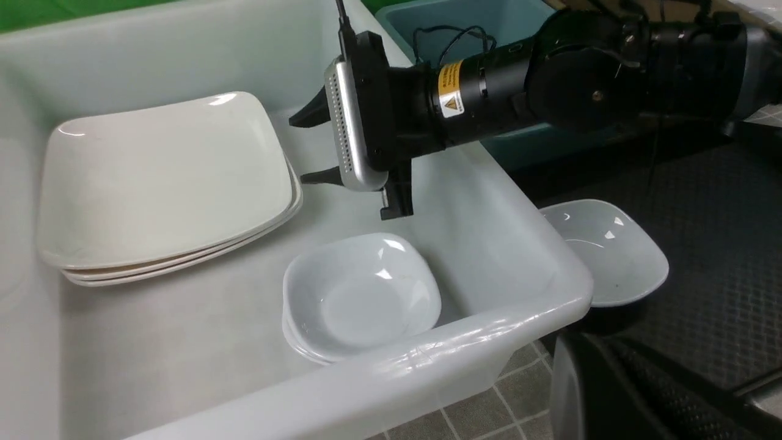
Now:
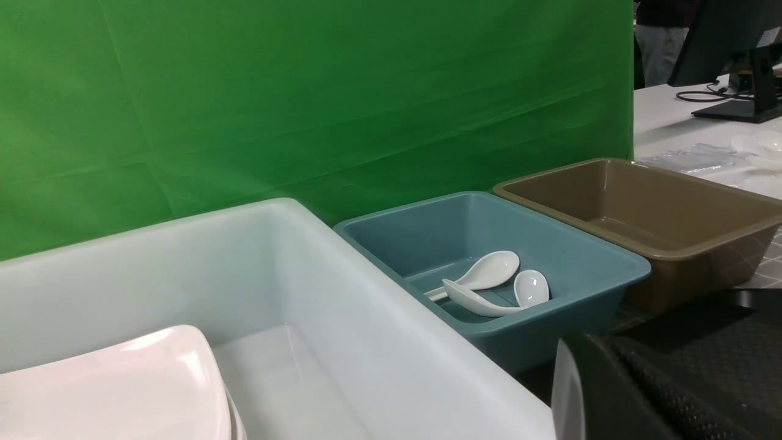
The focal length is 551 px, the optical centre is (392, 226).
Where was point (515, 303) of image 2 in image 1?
hidden
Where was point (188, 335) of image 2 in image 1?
[248, 101]
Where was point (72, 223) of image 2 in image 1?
out of view
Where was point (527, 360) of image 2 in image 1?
[527, 156]
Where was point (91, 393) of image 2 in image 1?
[173, 141]
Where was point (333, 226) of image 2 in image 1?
[376, 11]
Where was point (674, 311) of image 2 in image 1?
[661, 128]
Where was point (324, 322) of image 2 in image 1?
hidden
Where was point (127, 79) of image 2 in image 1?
out of view
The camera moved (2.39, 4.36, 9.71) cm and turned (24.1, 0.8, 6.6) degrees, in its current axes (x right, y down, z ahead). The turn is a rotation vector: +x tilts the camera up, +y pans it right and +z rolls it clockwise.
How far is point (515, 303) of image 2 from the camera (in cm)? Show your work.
In image 1: hidden, so can't triangulate
Estimated depth ~ 63.3 cm
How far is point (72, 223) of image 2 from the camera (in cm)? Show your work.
In image 1: out of view, so can't triangulate
Estimated depth ~ 56.2 cm
